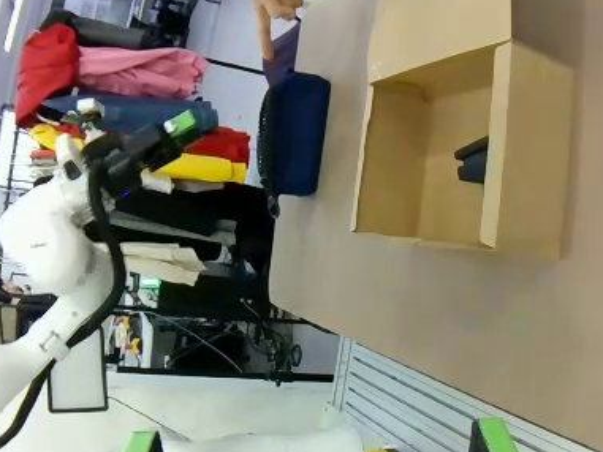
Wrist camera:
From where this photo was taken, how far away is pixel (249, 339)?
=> 345.6 cm
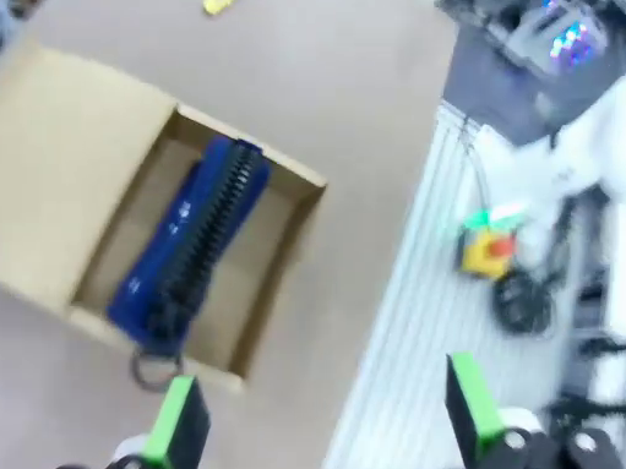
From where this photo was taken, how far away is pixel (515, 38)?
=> 222.9 cm
